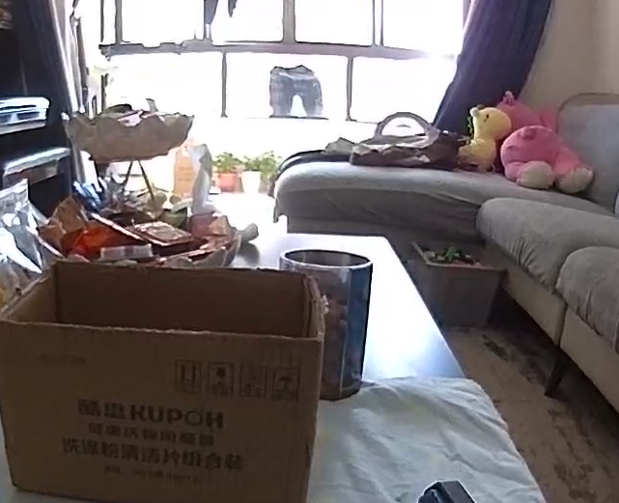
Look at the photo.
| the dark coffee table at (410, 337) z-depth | 2.6 feet |
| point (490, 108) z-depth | 8.8 feet |
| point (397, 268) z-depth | 3.6 feet |
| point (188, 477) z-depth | 1.3 feet |
